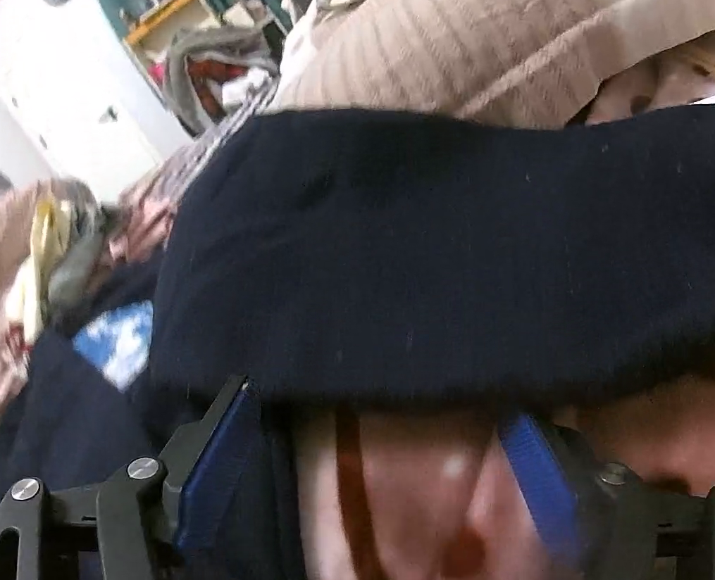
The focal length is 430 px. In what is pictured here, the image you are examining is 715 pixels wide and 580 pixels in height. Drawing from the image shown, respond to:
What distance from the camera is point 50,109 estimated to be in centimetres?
266.0

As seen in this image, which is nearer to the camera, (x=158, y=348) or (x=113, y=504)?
(x=113, y=504)

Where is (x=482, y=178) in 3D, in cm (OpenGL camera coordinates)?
(4.7, 4.2, -15.4)

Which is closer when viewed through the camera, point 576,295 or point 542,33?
point 576,295

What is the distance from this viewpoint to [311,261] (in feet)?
0.537

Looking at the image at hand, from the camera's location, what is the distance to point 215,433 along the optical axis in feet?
0.287

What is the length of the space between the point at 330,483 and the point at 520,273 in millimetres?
94

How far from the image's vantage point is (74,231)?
53.7 centimetres

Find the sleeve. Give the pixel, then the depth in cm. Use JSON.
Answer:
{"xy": [525, 245], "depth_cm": 12.4}

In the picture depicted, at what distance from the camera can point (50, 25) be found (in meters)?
2.248

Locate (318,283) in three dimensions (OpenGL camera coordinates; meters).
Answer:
(-0.014, 0.002, -0.156)

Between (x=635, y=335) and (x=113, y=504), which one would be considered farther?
(x=635, y=335)

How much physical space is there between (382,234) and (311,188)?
0.148 feet

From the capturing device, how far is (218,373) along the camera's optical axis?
156 mm

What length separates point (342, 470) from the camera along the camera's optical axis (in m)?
0.140

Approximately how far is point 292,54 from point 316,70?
0.969 m

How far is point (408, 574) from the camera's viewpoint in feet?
0.367

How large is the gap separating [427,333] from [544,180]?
0.222 ft
